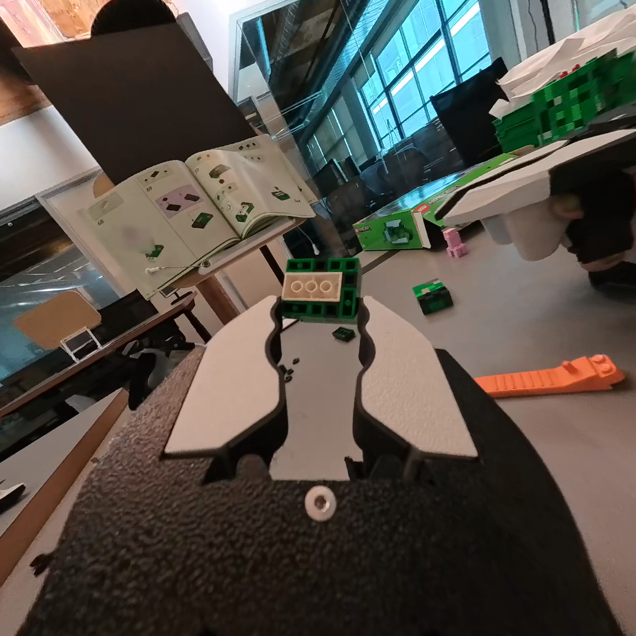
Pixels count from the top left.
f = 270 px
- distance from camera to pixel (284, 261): 3987 millimetres.
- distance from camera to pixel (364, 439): 75 millimetres.
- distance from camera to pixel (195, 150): 497 millimetres.
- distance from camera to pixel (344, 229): 3542 millimetres.
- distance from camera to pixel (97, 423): 476 millimetres.
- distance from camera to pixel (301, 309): 144 millimetres.
